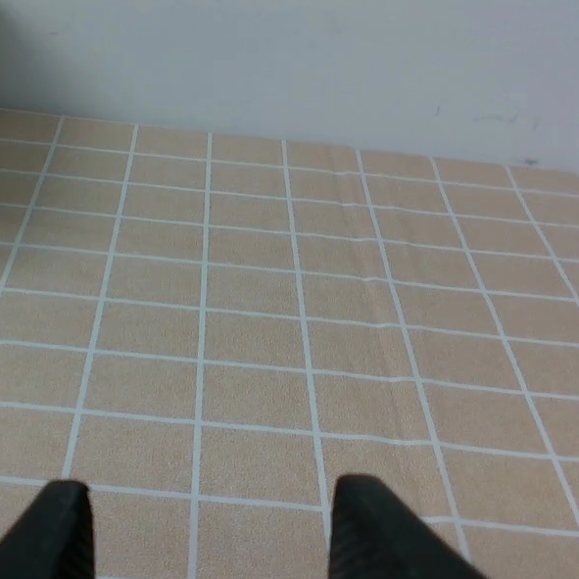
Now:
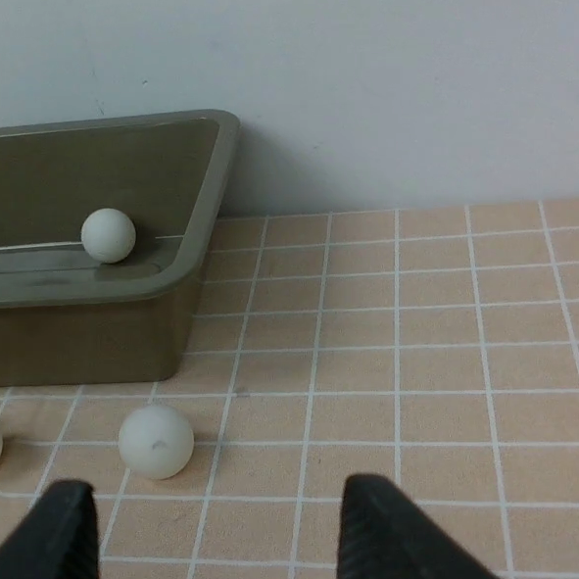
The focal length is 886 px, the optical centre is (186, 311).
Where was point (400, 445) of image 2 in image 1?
[94, 352]
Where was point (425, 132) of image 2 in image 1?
[177, 39]
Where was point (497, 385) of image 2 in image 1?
[212, 303]
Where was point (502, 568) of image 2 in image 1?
[185, 490]
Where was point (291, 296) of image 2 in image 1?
out of view
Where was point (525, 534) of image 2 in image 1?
[218, 456]
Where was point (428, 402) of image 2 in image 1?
[134, 311]
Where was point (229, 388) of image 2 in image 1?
out of view
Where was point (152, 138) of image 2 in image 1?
out of view
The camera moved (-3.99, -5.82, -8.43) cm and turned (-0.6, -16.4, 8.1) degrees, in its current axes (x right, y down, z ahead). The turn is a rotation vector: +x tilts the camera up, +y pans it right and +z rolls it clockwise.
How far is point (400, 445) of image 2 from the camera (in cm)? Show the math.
In image 1: (94, 352)
Lens distortion: small
With the camera's turn undone = (94, 352) rotated by (0.6, 16.4, -8.1) degrees = (355, 338)
Parallax in y = 338 - 445 = -107 px
Pixels from centre = 338 - 311 = 27 px
Depth = (focal length * move down - pixels from centre * move ahead) / parallax = (886 * (-5.82) - 27 * (-8.43)) / (-107) = (-5156.52 - (-227.61)) / (-107) = -4928.91 / (-107) = 46.1 cm
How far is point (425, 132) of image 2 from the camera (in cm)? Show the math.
In image 1: (177, 39)
Lens distortion: small
With the camera's turn undone = (177, 39) rotated by (0.6, 16.4, -8.1) degrees = (395, 5)
Parallax in y = 5 - 132 = -127 px
Pixels from centre = 5 - 311 = -306 px
Depth = (focal length * move down - pixels from centre * move ahead) / parallax = (886 * (-5.82) - (-306) * (-8.43)) / (-127) = (-5156.52 - 2579.58) / (-127) = -7736.1 / (-127) = 60.9 cm
